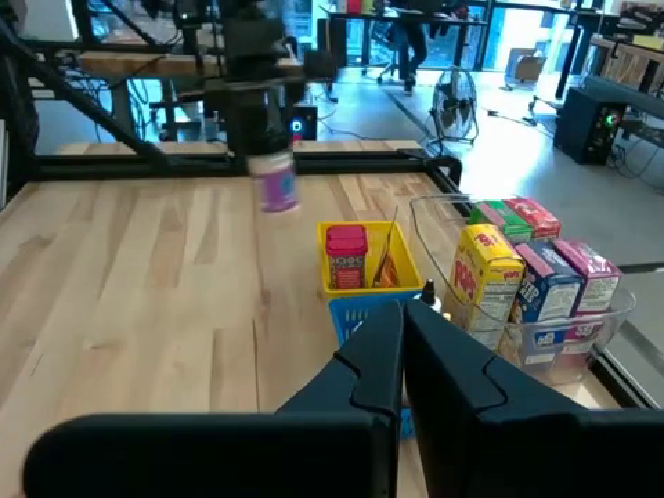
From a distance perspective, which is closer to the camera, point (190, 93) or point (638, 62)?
point (190, 93)

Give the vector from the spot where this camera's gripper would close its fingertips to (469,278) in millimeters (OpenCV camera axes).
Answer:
(127, 13, 361)

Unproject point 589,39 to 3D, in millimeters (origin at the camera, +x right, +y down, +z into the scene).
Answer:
(1992, -1619, 3311)

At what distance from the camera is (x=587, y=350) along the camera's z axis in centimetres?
43.8

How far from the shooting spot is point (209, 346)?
495mm

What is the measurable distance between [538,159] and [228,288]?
3.208 metres

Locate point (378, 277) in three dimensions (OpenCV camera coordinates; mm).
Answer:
(62, 38, 598)

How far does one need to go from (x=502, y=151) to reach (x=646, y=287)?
5.415 ft

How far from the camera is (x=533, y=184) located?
286.5 cm

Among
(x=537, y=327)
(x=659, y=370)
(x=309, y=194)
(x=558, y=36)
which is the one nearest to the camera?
(x=537, y=327)

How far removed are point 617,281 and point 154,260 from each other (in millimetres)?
552

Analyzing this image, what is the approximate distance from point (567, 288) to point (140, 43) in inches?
70.55

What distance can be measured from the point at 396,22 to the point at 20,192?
147.20 inches

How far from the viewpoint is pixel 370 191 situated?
2.714 ft

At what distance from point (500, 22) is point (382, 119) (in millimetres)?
2277

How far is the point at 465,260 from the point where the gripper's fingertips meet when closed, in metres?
0.390

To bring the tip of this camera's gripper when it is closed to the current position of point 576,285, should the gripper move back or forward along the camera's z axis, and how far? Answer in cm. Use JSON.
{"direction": "forward", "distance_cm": 30.0}

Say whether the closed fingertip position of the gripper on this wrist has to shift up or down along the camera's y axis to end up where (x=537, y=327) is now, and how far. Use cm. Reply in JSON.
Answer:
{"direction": "down", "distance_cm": 5.7}

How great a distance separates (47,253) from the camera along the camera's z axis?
0.626 metres

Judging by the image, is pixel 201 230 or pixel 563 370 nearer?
pixel 563 370

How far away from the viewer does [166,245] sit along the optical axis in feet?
2.148

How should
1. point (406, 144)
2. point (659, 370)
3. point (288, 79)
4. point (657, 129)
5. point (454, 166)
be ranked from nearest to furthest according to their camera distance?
point (288, 79)
point (454, 166)
point (406, 144)
point (659, 370)
point (657, 129)

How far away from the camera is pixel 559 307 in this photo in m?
0.417

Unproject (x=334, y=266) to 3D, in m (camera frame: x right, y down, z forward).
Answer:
(0.004, 0.020, 0.534)

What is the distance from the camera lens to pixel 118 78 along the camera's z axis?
1.632 meters

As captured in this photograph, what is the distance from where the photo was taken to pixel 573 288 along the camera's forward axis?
1.343ft

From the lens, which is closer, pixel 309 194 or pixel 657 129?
pixel 309 194
